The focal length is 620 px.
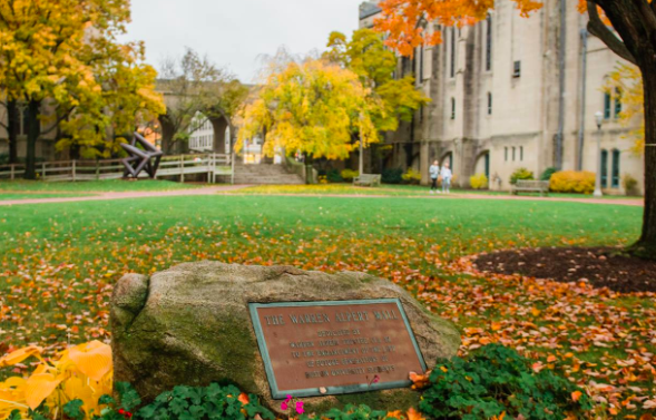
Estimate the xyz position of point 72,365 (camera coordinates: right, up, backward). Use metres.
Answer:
(-1.68, -1.03, -3.99)

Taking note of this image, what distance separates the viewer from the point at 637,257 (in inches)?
391

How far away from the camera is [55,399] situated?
12.2 ft

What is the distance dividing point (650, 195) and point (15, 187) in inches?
1041

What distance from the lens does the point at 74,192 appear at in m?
25.8

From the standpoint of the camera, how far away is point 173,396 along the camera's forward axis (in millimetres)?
3478

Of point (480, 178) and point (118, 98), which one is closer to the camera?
point (118, 98)

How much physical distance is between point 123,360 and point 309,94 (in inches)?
1346

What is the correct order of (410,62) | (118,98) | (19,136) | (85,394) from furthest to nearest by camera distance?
(410,62) → (19,136) → (118,98) → (85,394)

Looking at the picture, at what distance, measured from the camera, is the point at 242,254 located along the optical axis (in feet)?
33.5

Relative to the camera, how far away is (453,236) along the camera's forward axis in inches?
531

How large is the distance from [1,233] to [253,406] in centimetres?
1002

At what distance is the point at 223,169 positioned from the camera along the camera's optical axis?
42.2 metres

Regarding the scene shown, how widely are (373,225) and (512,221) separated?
4.34m

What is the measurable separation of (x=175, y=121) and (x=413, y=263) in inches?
1712

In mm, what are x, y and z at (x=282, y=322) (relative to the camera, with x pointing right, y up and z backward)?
(-301, -733, -4044)

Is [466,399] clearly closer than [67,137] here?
Yes

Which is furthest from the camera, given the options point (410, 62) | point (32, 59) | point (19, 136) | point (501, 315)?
point (410, 62)

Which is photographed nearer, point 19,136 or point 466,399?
point 466,399

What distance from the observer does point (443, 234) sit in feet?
45.3

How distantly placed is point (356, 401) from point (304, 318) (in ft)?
2.07

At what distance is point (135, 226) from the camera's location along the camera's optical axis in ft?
43.7

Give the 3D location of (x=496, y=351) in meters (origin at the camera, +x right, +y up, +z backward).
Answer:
(1.16, -0.98, -4.41)
